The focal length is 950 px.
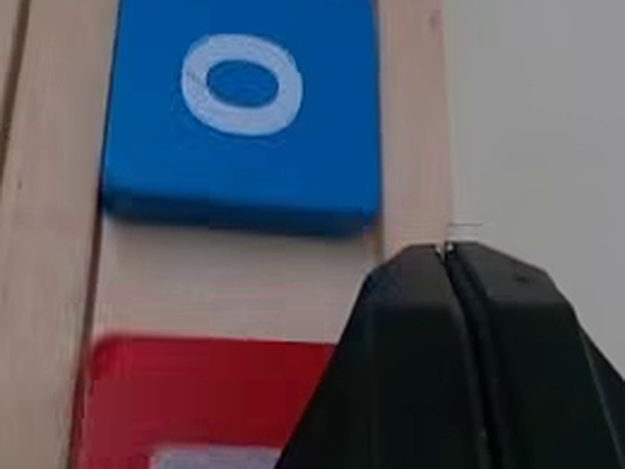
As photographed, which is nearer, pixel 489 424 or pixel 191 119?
pixel 489 424

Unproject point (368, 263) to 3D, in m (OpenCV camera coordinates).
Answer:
(0.006, 0.003, 0.106)

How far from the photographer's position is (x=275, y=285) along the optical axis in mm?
102

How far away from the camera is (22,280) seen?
0.313ft

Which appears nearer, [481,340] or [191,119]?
[481,340]

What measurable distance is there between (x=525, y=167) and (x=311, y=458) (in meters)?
0.062

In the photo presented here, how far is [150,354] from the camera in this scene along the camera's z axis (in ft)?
0.297

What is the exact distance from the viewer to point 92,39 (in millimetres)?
106

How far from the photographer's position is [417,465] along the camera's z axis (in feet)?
0.211

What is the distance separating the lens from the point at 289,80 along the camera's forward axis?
104 millimetres

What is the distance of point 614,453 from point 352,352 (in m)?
0.022

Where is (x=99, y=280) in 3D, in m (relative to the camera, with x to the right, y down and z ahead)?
(-0.022, 0.005, 0.098)

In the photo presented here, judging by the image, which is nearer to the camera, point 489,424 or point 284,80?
point 489,424

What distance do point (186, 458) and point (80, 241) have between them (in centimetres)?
2.5

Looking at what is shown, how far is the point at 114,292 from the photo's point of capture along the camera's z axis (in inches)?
3.85

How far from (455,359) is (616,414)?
0.012 meters

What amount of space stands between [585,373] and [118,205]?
5.1 centimetres

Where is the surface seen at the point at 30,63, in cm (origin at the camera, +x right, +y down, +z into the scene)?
(-3.1, -1.9, 10.5)

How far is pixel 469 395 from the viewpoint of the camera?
2.72 inches

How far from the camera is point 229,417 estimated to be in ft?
0.293
